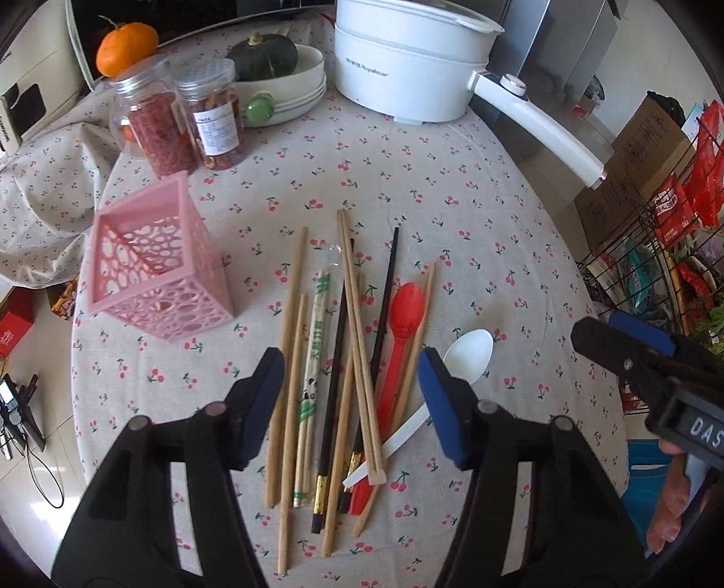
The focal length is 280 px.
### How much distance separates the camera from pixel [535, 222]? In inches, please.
That's 11.3 inches.

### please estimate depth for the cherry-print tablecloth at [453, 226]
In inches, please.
That's 10.6 inches.

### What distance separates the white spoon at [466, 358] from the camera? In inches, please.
Maybe 7.9 inches.

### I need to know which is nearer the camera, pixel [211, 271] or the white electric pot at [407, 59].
The nearer one is pixel [211, 271].

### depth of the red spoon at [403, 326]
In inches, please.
That's 8.4 inches.

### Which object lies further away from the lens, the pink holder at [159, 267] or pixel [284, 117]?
I'd go with pixel [284, 117].

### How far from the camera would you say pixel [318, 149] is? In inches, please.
About 11.6 inches.

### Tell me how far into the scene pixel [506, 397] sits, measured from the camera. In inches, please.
7.8 inches from the camera.

